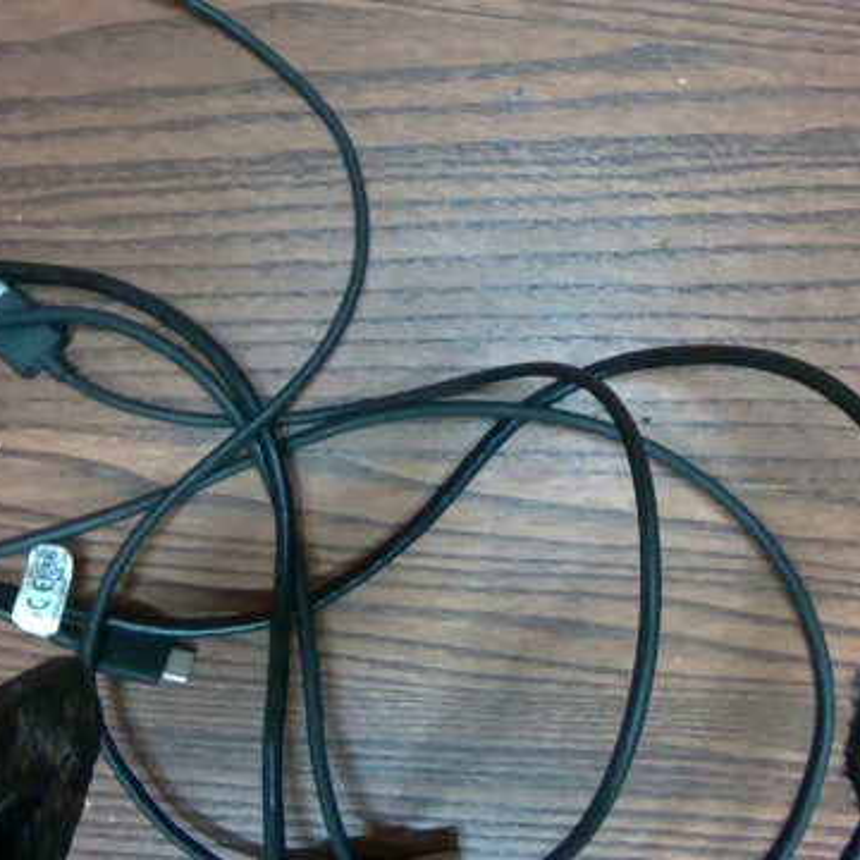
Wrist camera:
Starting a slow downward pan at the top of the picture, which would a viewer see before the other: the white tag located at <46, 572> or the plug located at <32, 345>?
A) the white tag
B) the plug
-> B)
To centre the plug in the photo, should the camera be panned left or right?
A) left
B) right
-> A)
